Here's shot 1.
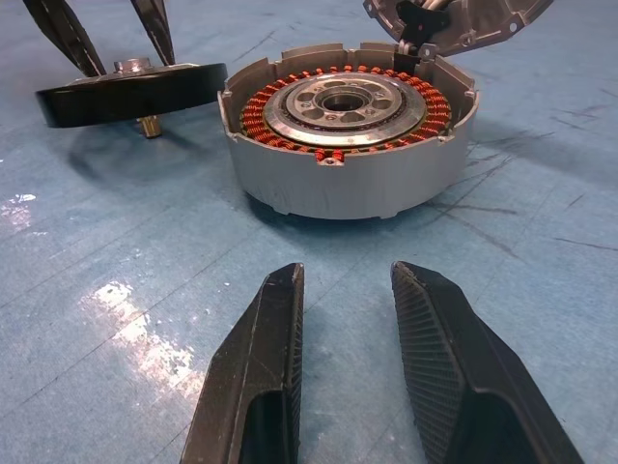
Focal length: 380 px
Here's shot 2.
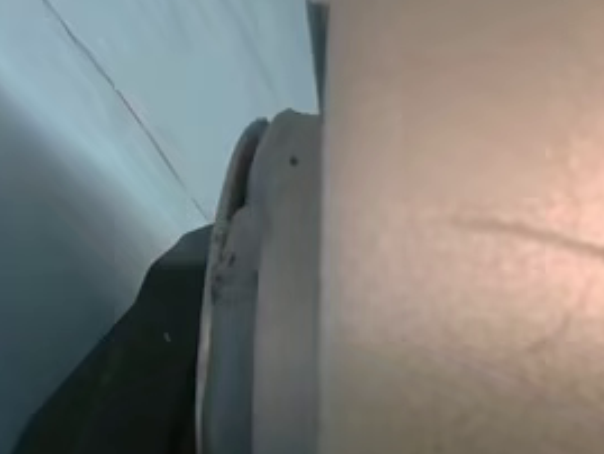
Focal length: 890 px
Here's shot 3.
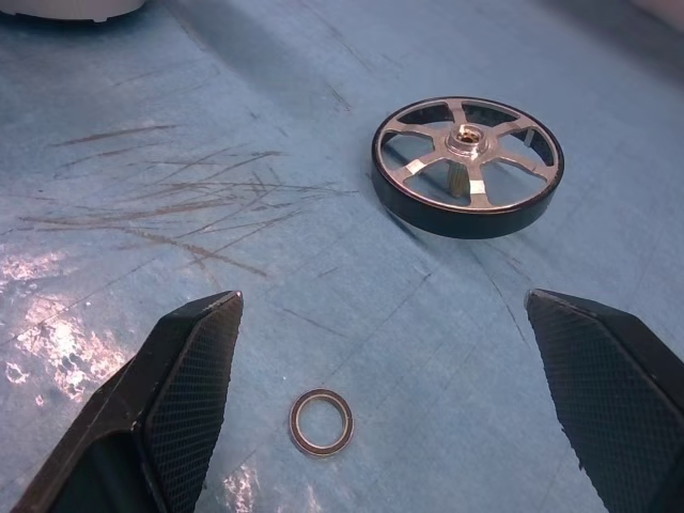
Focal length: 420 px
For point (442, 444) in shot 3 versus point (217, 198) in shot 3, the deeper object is point (217, 198) in shot 3.
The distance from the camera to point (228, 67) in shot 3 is 224 mm.
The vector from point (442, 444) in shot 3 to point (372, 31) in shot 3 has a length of 260 mm.
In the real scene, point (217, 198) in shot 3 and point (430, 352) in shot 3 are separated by 106 mm, point to point.
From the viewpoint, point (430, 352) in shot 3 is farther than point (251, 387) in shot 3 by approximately 23 mm.
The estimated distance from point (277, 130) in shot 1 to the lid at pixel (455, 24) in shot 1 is 83 mm.
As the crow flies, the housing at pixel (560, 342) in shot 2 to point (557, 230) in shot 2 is 8 mm.
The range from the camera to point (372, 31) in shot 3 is 285 mm.
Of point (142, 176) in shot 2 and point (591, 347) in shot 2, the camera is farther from point (142, 176) in shot 2.
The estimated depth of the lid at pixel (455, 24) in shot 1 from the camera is 148 mm.
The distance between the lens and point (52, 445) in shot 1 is 91 mm.
